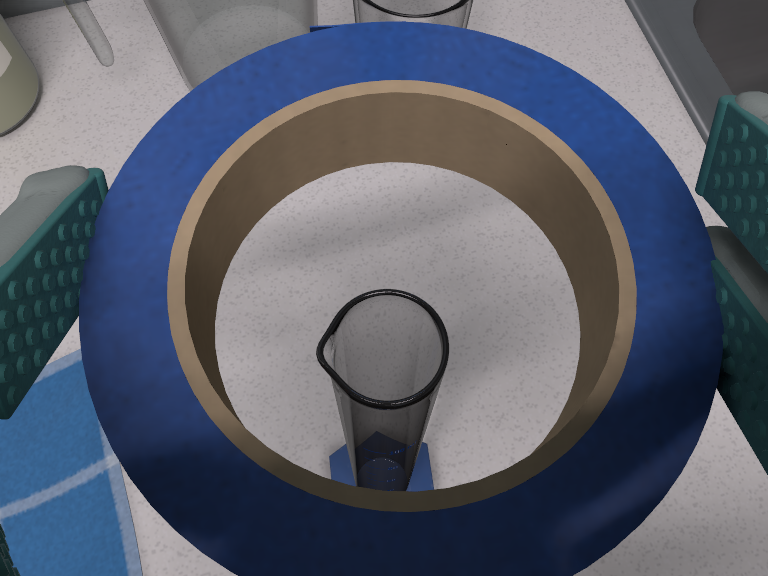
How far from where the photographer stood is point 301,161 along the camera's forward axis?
0.492 feet

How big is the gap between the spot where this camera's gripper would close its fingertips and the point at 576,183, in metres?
0.03

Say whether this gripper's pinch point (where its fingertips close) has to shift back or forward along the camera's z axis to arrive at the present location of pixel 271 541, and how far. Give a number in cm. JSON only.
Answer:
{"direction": "back", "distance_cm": 2.4}

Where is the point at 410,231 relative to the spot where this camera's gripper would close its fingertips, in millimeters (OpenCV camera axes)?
(15, -25, 334)

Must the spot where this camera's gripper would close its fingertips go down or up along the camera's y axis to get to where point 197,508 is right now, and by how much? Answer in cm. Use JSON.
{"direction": "down", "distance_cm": 4.6}

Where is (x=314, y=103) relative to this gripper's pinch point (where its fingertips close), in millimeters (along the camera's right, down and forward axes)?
(-16, -24, 7)

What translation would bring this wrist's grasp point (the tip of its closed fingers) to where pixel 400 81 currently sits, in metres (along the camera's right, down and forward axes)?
(0.000, -0.029, 0.009)

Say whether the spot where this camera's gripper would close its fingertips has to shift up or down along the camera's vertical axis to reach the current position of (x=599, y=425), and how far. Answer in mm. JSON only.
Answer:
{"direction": "down", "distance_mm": 34}

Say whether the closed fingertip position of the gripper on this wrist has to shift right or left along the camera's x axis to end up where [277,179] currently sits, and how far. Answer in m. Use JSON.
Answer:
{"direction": "left", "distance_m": 0.026}

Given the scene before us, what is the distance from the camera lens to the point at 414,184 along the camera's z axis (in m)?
0.48

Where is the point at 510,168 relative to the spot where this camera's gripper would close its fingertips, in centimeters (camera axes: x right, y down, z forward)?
(2.4, -1.3, 1.9)

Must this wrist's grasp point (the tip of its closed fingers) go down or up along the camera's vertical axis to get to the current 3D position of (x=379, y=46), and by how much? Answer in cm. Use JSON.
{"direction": "up", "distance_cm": 3.7}

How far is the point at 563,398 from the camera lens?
0.42 meters

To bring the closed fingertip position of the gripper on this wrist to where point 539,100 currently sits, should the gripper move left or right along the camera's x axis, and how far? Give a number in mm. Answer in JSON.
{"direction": "right", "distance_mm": 28}

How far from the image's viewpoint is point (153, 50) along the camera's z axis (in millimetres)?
520

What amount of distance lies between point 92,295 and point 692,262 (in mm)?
105

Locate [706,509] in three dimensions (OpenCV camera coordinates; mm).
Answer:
(183, 126, 398)

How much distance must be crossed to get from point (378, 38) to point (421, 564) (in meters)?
0.10

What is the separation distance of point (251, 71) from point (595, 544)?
10.6 centimetres

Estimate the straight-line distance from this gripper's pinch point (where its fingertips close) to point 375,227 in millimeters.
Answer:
336
